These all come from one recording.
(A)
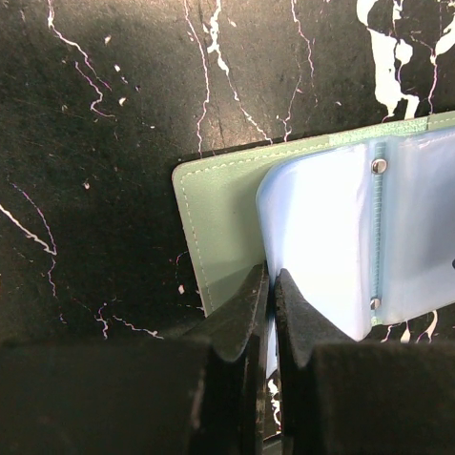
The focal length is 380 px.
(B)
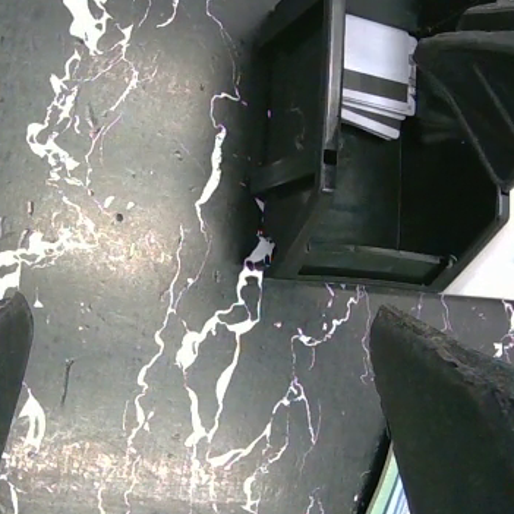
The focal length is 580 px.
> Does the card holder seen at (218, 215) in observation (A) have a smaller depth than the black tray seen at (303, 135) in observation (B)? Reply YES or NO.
YES
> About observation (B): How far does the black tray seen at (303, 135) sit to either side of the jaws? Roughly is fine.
51 millimeters right
